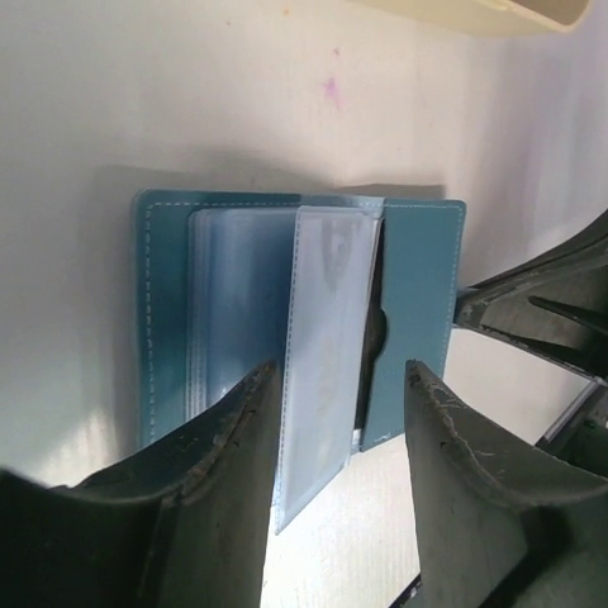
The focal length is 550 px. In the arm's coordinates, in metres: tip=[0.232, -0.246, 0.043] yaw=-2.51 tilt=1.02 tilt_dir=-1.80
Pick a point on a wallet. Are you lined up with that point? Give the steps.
Wallet: pixel (298, 281)
Spot straight below the gripper: (293, 355)
Offset right in the image ≈ 0.000 m
Offset up in the image ≈ 0.022 m
Image right, in the arm's axes = (cos(yaw), sin(yaw)) = (cos(-2.51), sin(-2.51)) = (-0.807, -0.590)
Image up, in the arm's axes = (-sin(yaw), cos(yaw)) = (0.590, -0.807)
Move = offset right × image right + offset up × image up = 0.000 × (-0.807, -0.590) + 0.022 × (0.590, -0.807) = (0.013, -0.018) m
New position = tip + move = (0.232, -0.246) + (0.013, -0.018) = (0.245, -0.264) m
Length of the move = √(0.013² + (-0.018)²) = 0.022 m
Lined up (within 0.02 m)? 0.022 ≥ 0.02, so no
